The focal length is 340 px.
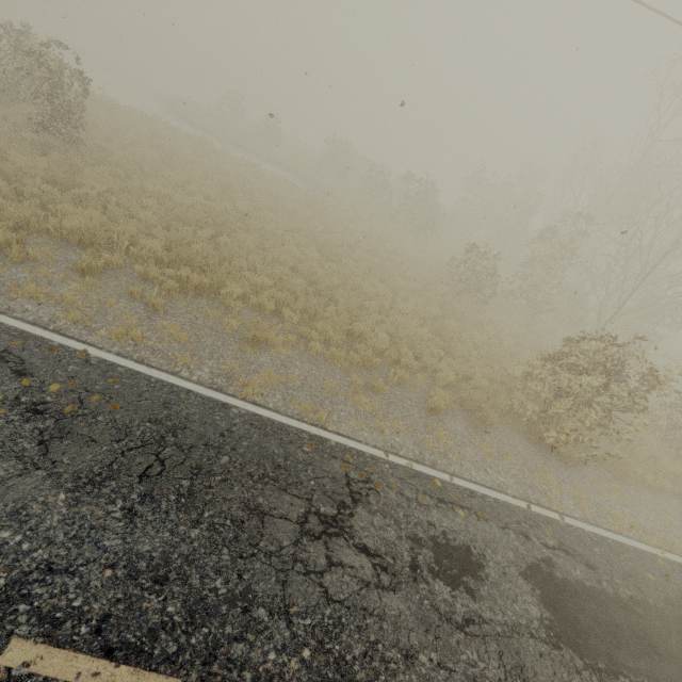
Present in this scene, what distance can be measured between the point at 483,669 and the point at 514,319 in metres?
15.1

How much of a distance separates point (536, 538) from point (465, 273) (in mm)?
11687

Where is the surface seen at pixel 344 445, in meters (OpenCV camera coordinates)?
(0.07, 1.94, 6.29)

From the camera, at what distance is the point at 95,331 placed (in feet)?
20.9

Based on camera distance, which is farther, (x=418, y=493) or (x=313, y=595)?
(x=418, y=493)

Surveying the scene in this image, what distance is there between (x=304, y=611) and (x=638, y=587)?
642 cm

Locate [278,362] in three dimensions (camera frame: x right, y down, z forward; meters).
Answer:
(-1.41, 0.49, 7.69)

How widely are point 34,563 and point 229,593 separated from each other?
6.43ft

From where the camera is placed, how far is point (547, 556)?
19.6ft

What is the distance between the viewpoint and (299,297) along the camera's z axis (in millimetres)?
10414

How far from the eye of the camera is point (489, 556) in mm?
5516

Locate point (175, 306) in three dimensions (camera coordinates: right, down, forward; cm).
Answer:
(-383, -80, 788)

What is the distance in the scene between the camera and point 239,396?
20.6 ft

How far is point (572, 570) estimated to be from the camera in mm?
5941

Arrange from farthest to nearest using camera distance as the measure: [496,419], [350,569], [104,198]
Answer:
[104,198] → [496,419] → [350,569]

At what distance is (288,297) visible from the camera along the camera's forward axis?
31.2 ft

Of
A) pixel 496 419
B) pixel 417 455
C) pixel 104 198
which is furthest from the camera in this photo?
pixel 104 198

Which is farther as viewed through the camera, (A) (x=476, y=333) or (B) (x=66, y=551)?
(A) (x=476, y=333)

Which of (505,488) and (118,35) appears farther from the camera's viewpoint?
(118,35)

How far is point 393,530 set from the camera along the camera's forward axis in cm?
524

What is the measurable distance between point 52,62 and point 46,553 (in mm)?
15052
